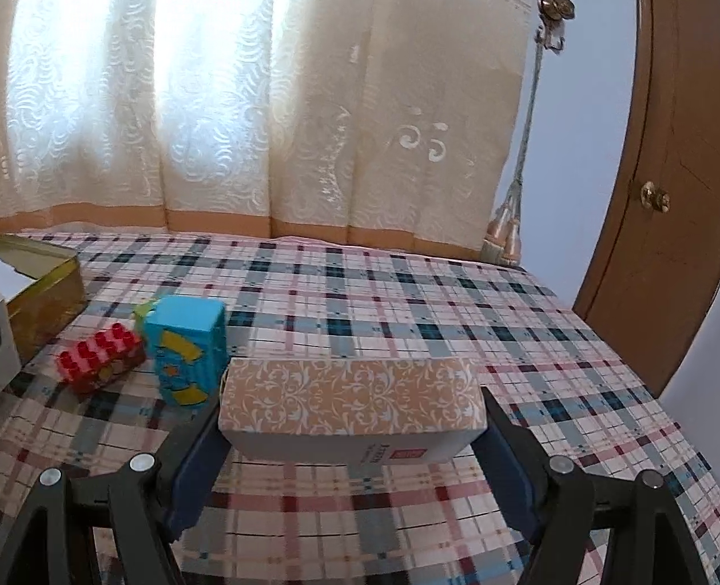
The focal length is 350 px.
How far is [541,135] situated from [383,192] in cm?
29.9

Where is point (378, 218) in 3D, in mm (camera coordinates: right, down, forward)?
(25, -99, 461)

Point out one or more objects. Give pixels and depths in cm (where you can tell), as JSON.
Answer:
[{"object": "red studded brick", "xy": [100, 355], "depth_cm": 18.4}, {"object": "plaid cloth", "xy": [460, 304], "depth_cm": 37.5}, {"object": "brown door", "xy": [689, 190]}, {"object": "cream curtain", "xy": [231, 104], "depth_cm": 34.6}, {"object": "blue printed block", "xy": [186, 355], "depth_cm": 17.0}]

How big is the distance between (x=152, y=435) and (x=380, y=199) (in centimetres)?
37.6

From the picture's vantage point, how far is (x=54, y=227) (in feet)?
1.242

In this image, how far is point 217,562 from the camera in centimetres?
11.3

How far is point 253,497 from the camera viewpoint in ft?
0.492

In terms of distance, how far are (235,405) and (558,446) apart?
0.228 meters

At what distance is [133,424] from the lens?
167 millimetres

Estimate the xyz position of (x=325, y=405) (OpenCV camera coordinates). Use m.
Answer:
(-0.009, 0.031, 0.093)

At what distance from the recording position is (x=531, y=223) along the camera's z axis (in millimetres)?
556

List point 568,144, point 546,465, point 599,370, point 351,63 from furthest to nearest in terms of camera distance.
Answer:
point 568,144, point 351,63, point 599,370, point 546,465

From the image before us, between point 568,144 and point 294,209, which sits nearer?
point 294,209

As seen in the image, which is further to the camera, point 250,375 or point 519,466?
point 250,375

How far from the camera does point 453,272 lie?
1.493 feet

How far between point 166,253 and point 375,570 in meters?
0.381

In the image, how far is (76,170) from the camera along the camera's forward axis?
14.31 inches

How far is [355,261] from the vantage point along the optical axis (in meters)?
0.427
